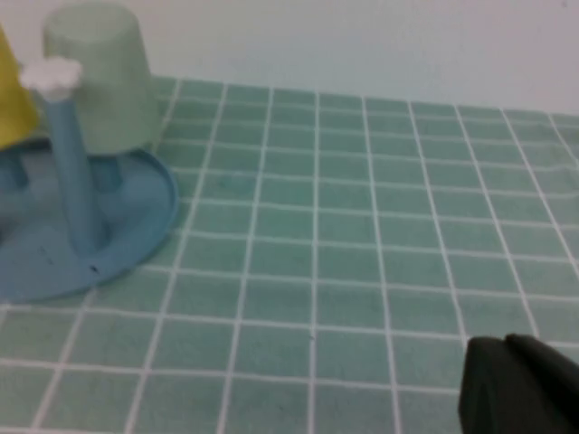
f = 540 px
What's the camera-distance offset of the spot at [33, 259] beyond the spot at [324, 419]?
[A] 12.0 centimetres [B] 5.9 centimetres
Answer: B
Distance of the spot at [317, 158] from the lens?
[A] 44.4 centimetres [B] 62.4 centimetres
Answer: A
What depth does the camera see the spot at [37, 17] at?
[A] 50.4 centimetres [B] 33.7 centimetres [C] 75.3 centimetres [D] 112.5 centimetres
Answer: A
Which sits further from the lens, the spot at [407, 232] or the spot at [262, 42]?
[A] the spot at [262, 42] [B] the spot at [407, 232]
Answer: A
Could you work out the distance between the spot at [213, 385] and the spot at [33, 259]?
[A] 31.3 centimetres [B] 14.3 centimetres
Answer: B
